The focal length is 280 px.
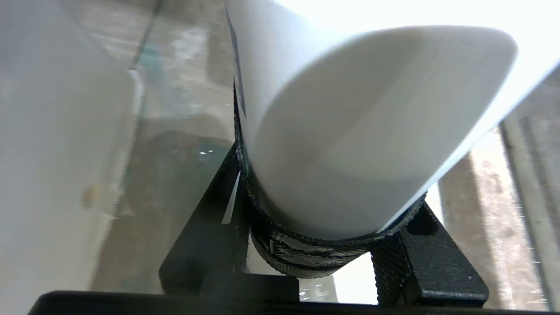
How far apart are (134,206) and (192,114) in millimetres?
90

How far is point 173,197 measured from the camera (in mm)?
227

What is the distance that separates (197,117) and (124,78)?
2.78 inches

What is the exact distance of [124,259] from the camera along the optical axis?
0.203m

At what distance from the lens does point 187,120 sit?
0.248 metres

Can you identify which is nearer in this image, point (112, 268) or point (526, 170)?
point (112, 268)

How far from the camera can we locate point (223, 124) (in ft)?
0.827

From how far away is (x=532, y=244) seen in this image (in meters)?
0.224

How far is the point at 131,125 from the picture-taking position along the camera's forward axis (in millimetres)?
235

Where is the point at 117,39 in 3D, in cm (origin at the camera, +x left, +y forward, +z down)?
(15.1, 25.8, -10.8)

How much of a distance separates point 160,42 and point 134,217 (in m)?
0.166

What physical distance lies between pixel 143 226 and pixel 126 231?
1.2 centimetres

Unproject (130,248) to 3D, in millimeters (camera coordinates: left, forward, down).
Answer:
(111, 207, 69)

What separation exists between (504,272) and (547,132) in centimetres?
14.0

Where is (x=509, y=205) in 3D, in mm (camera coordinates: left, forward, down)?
(-200, 243, 44)

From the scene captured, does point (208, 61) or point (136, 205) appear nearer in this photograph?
point (136, 205)

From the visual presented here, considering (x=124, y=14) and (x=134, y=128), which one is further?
(x=124, y=14)

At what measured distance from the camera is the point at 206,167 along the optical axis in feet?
0.779

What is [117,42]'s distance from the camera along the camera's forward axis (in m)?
0.257

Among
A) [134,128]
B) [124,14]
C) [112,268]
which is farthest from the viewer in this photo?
[124,14]

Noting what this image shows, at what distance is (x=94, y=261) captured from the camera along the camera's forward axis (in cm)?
19.5

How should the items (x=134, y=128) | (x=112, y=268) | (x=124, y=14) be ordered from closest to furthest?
1. (x=112, y=268)
2. (x=134, y=128)
3. (x=124, y=14)

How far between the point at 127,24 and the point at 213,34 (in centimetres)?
8.1
